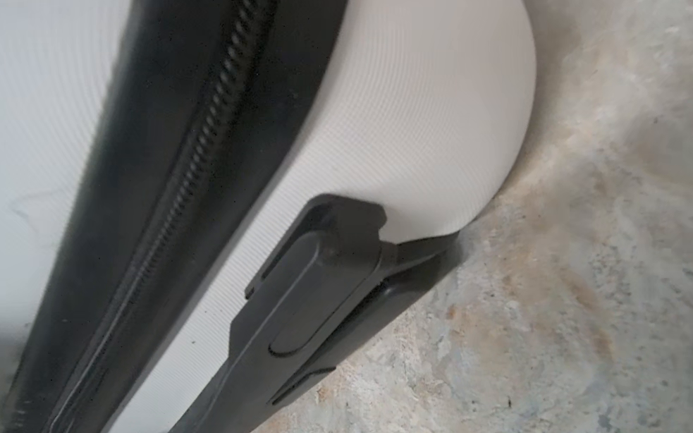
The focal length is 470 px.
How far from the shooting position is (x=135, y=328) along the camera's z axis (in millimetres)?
117

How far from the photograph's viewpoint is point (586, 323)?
13.0 centimetres

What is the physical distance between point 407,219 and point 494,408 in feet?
0.233

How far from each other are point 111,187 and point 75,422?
12.1 cm

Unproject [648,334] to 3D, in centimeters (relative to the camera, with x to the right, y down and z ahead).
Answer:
(7.6, 2.8, 11.6)

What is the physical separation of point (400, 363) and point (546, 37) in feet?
0.408

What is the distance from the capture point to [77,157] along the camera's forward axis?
79 mm

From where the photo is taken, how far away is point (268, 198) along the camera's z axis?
94mm

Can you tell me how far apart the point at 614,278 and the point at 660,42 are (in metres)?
0.060

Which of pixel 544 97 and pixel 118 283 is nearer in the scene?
pixel 118 283

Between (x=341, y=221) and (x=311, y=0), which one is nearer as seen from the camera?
(x=311, y=0)

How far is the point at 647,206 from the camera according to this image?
0.120 meters

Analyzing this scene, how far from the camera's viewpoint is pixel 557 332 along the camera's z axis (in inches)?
5.38

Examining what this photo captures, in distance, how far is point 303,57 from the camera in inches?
3.04

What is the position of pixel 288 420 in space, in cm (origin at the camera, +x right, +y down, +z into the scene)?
(-3.0, 10.3, 25.7)

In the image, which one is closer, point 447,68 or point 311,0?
point 311,0

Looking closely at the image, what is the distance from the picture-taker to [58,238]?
91mm

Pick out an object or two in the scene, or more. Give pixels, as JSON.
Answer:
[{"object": "black handle", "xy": [298, 316]}]
